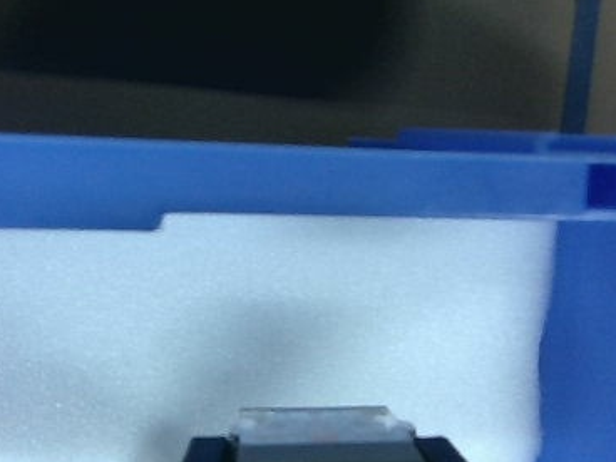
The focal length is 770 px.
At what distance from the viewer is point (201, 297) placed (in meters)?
0.24

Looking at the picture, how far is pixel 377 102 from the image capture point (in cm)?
27.1

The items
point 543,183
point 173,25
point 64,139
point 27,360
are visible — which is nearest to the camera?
point 64,139

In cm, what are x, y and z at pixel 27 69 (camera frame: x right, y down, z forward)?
(-9.0, -5.2, 24.1)

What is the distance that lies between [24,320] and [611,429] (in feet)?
0.59

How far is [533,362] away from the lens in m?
0.27

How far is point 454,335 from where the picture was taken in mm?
260

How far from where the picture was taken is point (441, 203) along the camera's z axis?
0.13 m

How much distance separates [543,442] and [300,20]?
0.16 meters

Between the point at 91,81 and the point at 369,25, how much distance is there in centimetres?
9.6

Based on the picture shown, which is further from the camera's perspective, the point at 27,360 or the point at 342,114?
the point at 342,114

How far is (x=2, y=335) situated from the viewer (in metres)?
0.23

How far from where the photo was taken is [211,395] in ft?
0.80

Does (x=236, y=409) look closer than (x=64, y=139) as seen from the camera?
No

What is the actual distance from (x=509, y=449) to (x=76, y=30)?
0.20 m

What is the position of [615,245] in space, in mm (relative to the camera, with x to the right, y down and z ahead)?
(95, 4, 245)

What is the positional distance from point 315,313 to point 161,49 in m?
0.10

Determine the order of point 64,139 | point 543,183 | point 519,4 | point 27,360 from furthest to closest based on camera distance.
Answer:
point 519,4 → point 27,360 → point 543,183 → point 64,139

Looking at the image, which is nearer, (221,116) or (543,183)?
(543,183)

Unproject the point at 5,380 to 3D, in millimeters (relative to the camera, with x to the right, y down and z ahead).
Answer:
(-90, 45, 229)

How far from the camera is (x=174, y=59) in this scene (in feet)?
0.83

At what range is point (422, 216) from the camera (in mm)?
132

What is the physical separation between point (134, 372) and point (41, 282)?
4.0 cm
